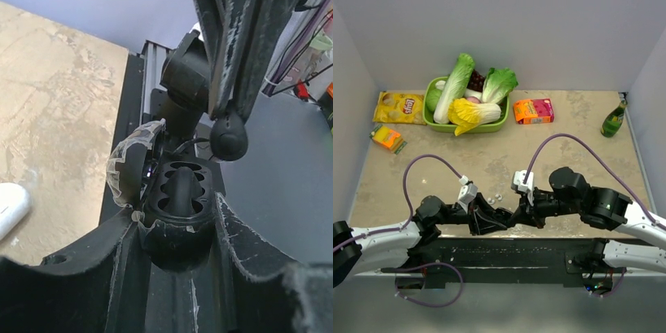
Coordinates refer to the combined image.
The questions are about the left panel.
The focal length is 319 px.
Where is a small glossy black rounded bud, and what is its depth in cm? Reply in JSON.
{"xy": [228, 134], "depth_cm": 12.6}
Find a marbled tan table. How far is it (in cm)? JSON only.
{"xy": [15, 71], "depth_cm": 45.1}
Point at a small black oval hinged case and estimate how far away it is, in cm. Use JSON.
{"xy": [178, 189], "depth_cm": 11.4}
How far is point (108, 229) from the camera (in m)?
0.096
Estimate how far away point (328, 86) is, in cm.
82.2
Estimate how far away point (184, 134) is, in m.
0.462
